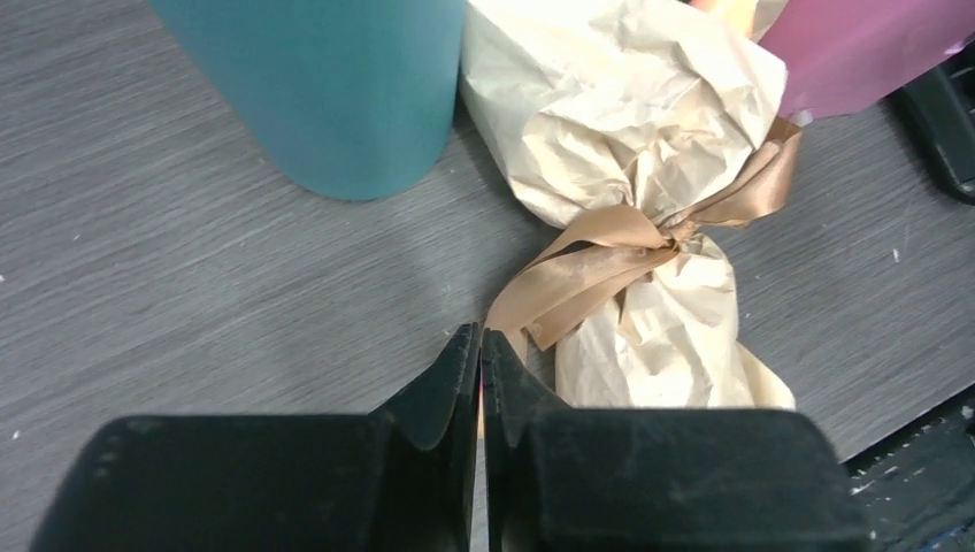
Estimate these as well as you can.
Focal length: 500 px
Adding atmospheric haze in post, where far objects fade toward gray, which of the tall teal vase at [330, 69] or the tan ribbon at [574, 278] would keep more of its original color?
The tall teal vase

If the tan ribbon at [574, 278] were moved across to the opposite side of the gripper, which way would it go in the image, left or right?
Left

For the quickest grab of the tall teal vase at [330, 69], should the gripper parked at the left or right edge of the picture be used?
Left

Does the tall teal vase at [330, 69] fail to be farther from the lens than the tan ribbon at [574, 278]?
Yes

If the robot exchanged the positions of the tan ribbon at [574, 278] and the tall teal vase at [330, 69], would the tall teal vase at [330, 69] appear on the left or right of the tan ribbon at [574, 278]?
Right

